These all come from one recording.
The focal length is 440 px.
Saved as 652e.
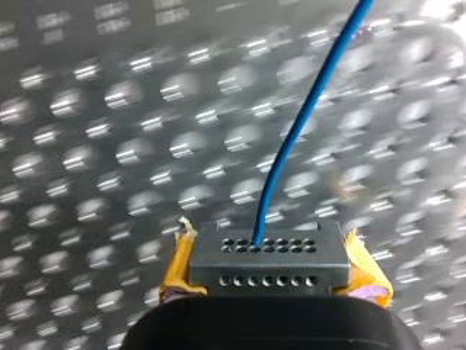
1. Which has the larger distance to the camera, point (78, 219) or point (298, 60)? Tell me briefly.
Probably point (78, 219).
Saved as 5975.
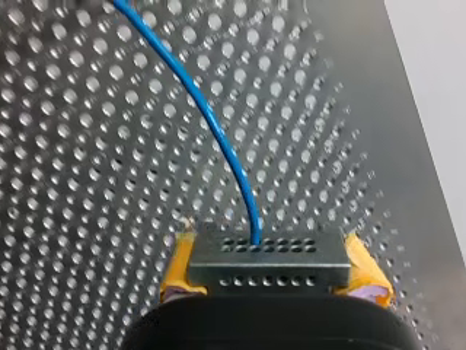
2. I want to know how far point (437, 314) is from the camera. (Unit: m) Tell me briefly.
Close to 0.419 meters.
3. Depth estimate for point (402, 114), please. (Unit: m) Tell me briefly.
Roughly 0.335 meters.
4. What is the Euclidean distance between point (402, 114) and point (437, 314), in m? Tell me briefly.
They're about 0.214 meters apart.
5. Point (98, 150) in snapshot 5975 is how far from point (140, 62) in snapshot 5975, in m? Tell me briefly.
Somewhere around 0.080 meters.
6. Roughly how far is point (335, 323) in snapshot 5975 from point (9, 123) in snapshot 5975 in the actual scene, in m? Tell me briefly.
Around 0.334 meters, point to point.
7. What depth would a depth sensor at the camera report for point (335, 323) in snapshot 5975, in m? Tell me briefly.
Around 0.077 meters.
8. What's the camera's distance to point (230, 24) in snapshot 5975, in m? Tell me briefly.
Close to 0.311 meters.
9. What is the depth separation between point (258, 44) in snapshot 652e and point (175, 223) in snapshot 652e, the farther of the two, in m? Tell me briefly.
0.023 meters farther.
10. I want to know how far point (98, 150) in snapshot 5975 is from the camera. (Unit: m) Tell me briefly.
The camera is 0.354 meters from point (98, 150) in snapshot 5975.
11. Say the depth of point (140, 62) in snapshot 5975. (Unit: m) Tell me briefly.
Its depth is about 0.324 meters.
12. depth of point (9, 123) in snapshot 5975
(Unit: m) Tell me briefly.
About 0.346 meters from the camera.
